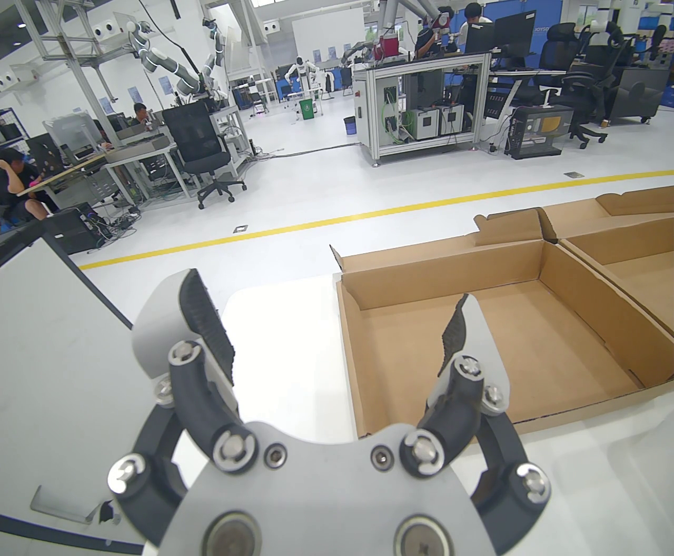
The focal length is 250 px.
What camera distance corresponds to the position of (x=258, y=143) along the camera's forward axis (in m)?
4.396

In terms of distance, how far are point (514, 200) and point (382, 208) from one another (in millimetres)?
1009

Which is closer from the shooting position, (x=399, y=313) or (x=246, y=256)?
(x=399, y=313)

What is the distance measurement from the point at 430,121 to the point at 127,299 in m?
3.281

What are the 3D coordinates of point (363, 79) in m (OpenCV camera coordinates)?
(0.354, -2.077, 2.499)

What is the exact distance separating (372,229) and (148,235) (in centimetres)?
231.4

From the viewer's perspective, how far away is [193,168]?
8.712ft

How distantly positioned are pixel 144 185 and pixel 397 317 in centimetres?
427.1

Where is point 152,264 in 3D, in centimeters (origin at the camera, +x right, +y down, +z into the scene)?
(-149.0, -14.4, 208.0)

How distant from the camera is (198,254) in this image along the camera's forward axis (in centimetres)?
205.8

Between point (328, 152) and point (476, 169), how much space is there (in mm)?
1999

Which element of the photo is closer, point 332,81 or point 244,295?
point 244,295

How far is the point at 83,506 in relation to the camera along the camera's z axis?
1.116 ft

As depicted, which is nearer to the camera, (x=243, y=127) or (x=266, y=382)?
(x=266, y=382)

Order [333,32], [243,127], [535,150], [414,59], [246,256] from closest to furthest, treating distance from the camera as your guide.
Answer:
[246,256], [535,150], [414,59], [243,127], [333,32]

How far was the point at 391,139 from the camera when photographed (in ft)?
9.256

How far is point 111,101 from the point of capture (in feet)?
10.770

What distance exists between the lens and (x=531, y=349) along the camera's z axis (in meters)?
0.300

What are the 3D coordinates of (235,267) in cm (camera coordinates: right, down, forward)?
(-68.5, -10.5, 183.9)

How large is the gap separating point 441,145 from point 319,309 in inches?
120.48

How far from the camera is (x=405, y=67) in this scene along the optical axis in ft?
7.715

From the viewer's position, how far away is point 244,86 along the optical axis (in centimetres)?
531.8

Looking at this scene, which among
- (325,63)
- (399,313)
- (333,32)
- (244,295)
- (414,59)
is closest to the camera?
(399,313)
